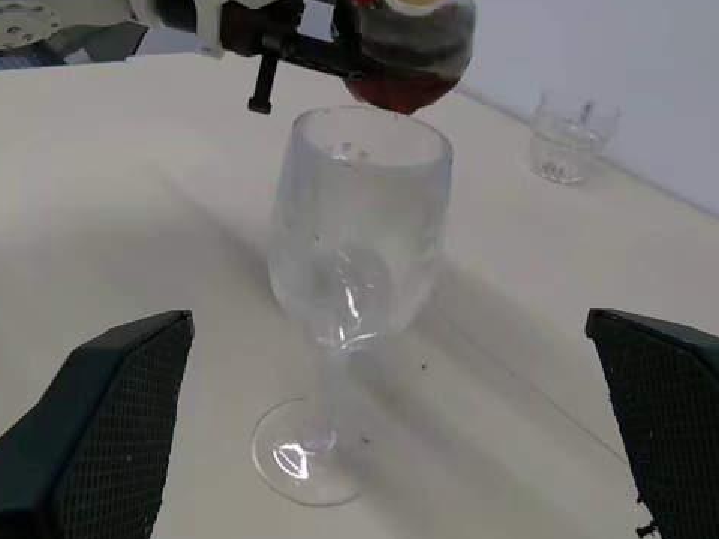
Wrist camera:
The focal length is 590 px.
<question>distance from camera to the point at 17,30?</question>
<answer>28.2 cm</answer>
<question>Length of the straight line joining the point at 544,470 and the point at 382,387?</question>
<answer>10.0 cm</answer>
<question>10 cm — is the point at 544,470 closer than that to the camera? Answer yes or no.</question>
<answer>no</answer>
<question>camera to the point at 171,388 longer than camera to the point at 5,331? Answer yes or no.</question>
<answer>no</answer>
